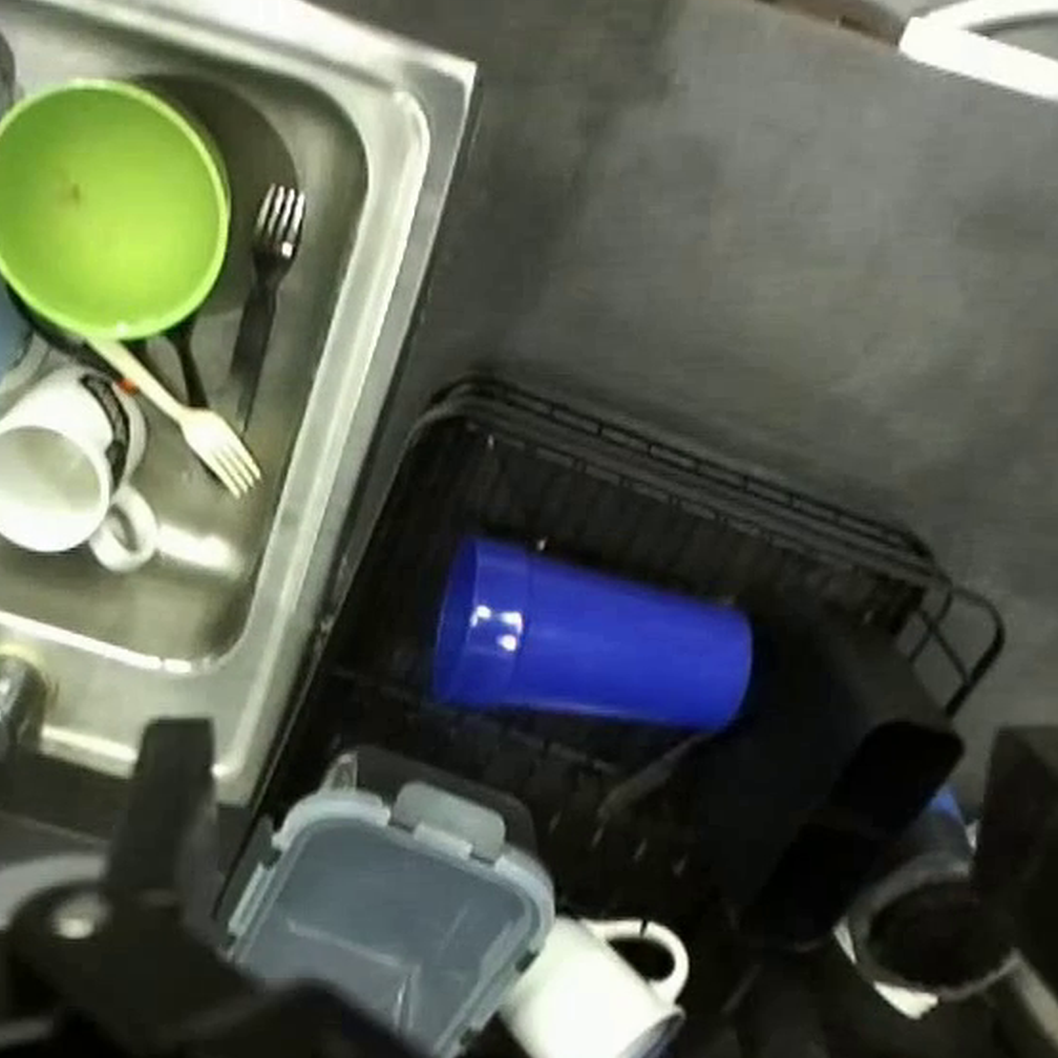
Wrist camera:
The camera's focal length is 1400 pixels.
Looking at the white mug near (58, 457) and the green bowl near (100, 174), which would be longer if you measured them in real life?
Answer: green bowl
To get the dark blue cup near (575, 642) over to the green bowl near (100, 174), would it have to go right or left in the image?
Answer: left
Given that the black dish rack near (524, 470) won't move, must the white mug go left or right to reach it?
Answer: right
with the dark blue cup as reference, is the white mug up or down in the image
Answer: up
